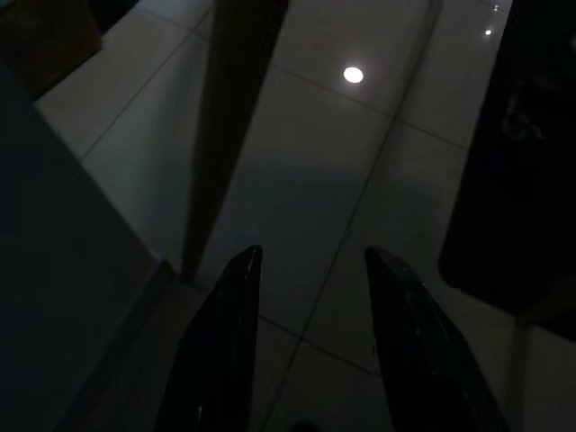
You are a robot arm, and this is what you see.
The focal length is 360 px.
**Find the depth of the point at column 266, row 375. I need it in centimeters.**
Roughly 67.0cm.

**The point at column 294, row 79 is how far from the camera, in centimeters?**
Roughly 94.3cm.

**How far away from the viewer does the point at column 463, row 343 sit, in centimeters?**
7.3cm.

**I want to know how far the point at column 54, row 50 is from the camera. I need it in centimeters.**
Estimated at 91.2cm.

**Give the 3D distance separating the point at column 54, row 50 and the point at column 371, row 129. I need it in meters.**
The distance is about 0.834m.

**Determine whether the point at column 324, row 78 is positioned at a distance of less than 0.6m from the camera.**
no

